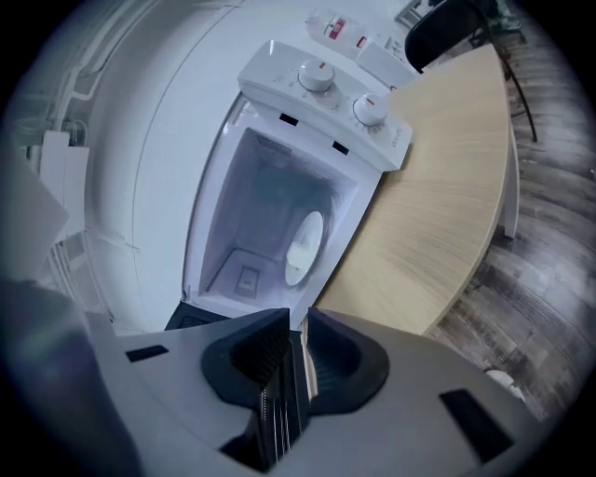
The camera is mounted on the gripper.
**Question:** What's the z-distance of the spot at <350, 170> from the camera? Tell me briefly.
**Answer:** The spot at <350, 170> is at a depth of 18.3 cm.

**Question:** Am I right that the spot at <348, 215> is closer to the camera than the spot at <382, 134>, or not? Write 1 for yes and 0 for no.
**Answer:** 0

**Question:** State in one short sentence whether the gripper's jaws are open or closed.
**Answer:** The gripper is slightly open.

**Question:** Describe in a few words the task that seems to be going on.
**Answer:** Placing or retrieving a dish in a microwave

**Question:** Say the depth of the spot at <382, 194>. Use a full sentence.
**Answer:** Seen from the camera, the spot at <382, 194> lies at a depth of 19.9 cm.

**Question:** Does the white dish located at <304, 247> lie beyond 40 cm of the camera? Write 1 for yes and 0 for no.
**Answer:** 0

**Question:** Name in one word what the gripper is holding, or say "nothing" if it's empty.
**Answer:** Nothing

